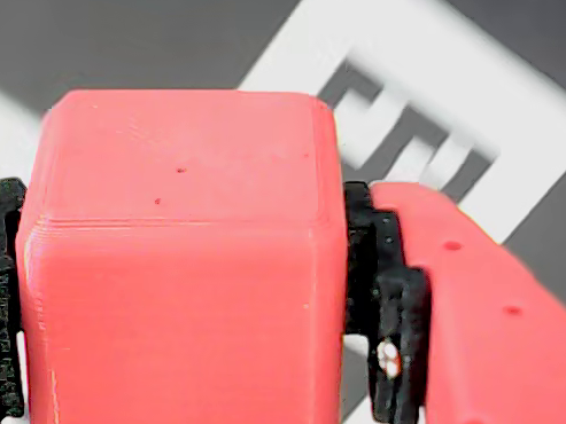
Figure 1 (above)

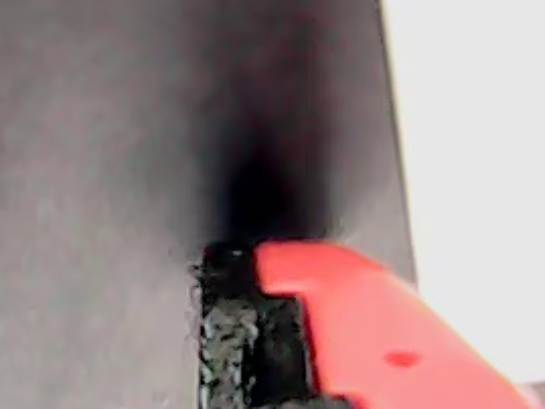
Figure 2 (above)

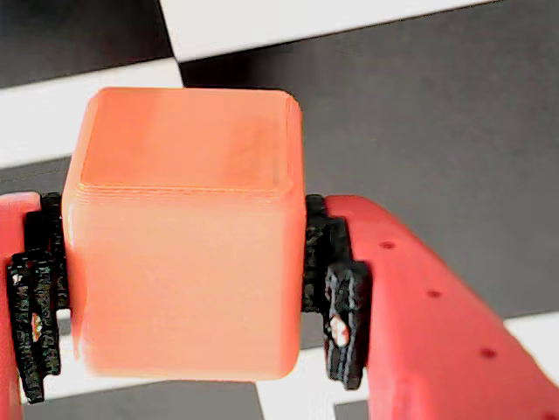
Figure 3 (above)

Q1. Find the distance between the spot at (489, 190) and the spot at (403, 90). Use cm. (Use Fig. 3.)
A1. 1.9

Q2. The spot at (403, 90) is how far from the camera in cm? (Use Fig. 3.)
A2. 6.9

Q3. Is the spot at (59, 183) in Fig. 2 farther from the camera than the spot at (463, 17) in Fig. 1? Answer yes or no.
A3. No.

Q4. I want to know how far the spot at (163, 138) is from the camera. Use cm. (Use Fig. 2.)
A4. 13.5

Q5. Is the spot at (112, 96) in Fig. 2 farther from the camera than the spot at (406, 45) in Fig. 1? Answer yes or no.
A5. No.

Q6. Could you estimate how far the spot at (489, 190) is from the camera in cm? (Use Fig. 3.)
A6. 7.6

